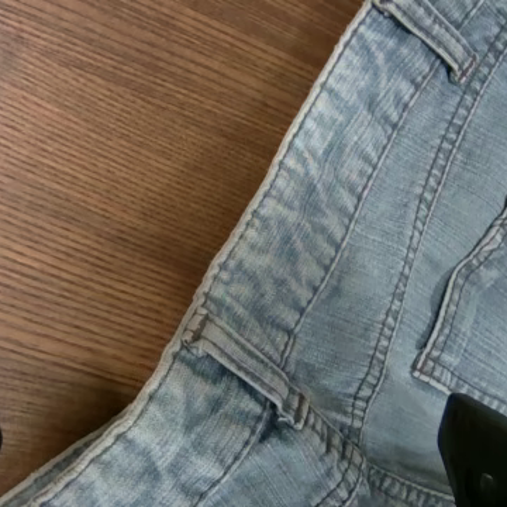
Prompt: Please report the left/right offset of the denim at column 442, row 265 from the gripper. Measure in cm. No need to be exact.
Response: right 10

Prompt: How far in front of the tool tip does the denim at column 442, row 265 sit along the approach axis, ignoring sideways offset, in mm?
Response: 115

